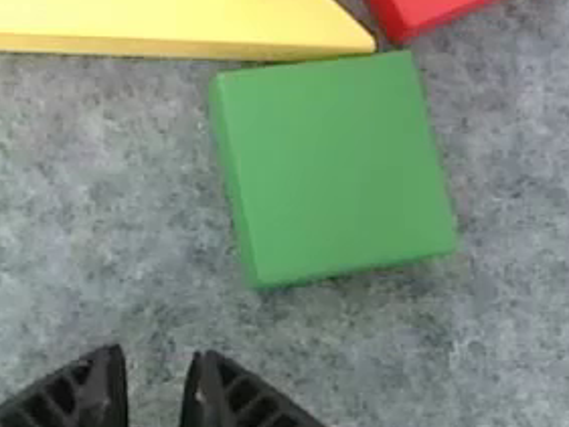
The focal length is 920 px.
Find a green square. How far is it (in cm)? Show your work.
Pixel: (333, 164)
Opposite edges: (309, 62), (354, 272)
Size in pixels = sqrt((354 - 309)^2 + (272 - 62)^2) = 215 px
Physical size ≈ 3.7 cm
Distance from the camera = focal length * physical size / size in pixels = 920 * 3.7 / 215 = 15.8 cm
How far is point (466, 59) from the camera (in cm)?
17.6
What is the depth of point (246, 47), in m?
0.160
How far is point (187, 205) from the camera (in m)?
0.157
